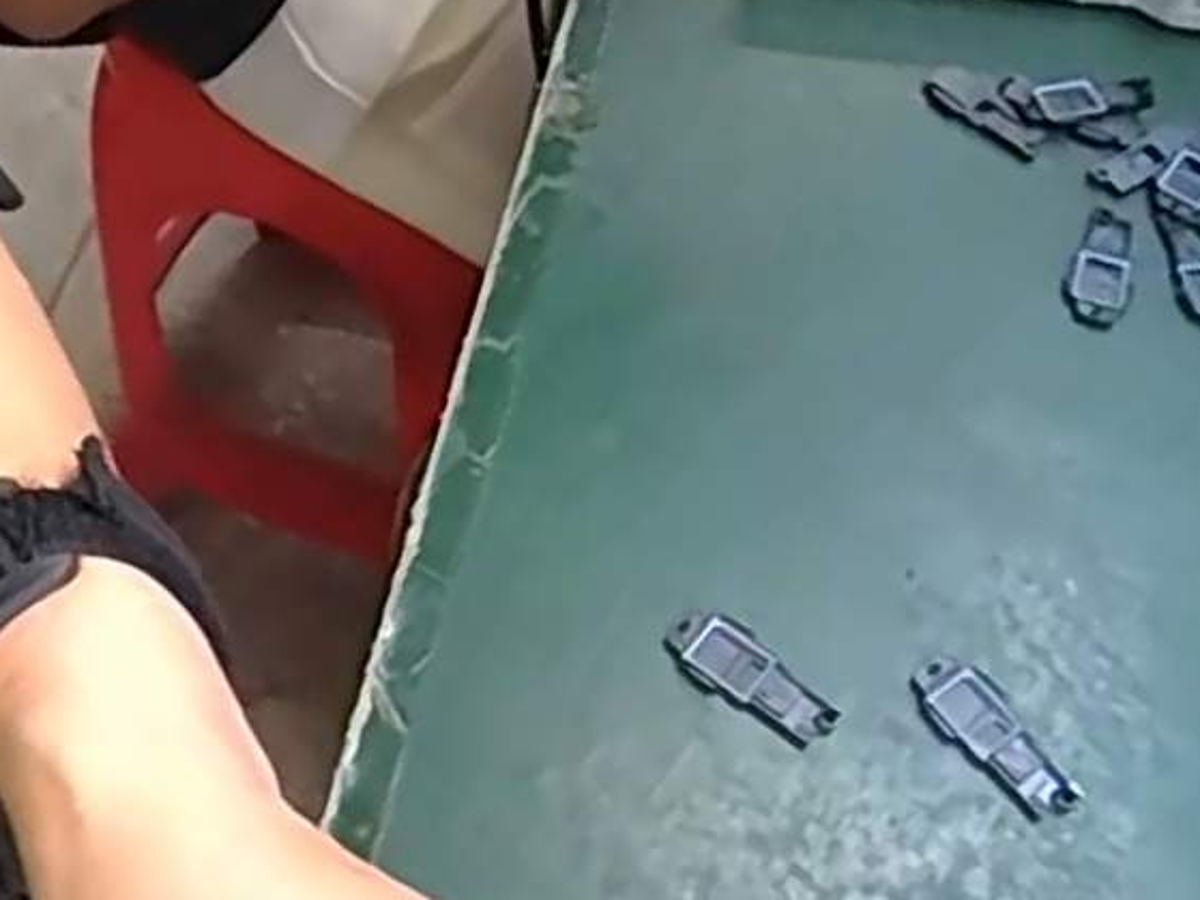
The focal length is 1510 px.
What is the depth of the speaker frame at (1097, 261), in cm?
40.6
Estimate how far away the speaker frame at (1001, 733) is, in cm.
32.8
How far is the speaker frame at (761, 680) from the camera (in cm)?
33.5
